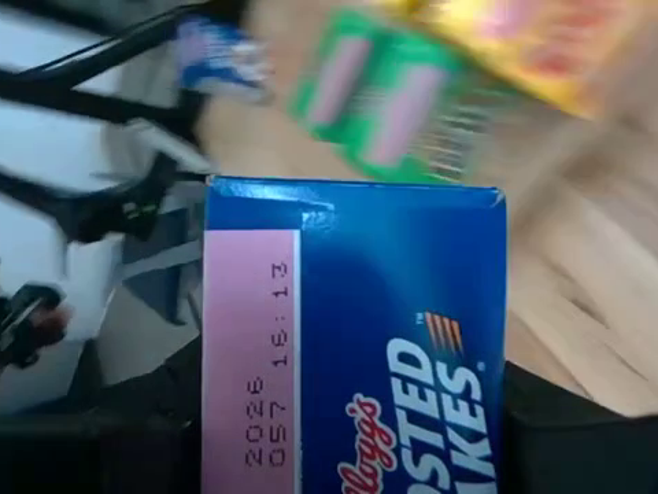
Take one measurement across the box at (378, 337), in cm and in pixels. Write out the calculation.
Physical size ≈ 4.3 cm
Endpoints: (203, 335), (503, 339)
Size in the image = sqrt((503 - 203)^2 + (339 - 335)^2) = 300 px
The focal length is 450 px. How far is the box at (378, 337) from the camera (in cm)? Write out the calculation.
Distance from the camera = focal length * physical size / size in the image = 450 * 4.3 / 300 = 6.5 cm
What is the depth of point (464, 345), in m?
0.063
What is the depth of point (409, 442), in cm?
6.3
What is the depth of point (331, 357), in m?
0.064
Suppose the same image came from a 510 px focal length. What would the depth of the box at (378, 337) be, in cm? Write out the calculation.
Distance from the camera = focal length * physical size / size in the image = 510 * 4.3 / 300 = 7.3 cm
